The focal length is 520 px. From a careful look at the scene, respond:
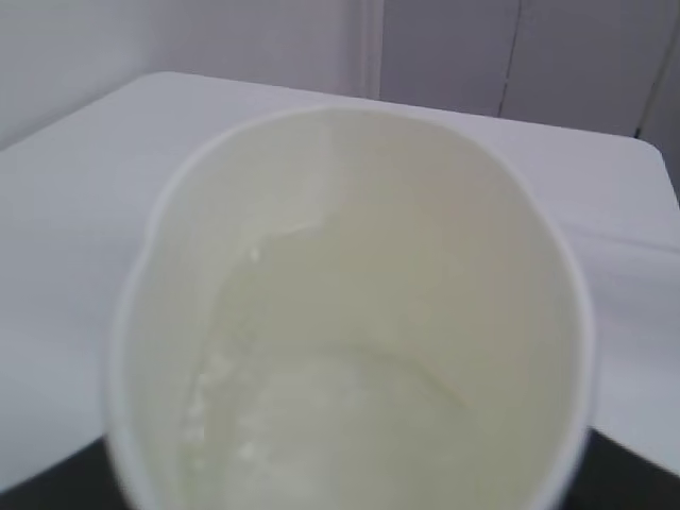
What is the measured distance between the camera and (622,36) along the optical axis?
140.6 centimetres

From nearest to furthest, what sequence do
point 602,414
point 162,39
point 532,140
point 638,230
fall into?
point 602,414 → point 638,230 → point 532,140 → point 162,39

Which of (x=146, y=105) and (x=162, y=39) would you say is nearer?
(x=146, y=105)

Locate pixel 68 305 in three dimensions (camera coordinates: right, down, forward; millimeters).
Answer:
(-168, 42, 326)

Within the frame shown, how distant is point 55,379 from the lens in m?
0.280

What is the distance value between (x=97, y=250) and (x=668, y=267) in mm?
404

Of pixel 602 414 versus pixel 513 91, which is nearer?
pixel 602 414

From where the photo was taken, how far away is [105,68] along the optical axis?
601 mm

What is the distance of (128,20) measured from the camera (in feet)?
2.014

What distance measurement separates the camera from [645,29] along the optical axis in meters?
1.386

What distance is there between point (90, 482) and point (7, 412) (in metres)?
0.245

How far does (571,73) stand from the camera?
1.480m

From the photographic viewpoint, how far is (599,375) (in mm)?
295

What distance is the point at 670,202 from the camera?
17.49 inches

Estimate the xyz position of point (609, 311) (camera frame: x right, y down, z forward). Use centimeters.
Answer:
(17.2, 4.7, 33.6)

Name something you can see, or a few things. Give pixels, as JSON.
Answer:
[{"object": "paper cup", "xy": [159, 265]}]

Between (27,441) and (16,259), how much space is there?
0.154 m

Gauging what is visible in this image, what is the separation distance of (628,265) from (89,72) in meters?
0.561
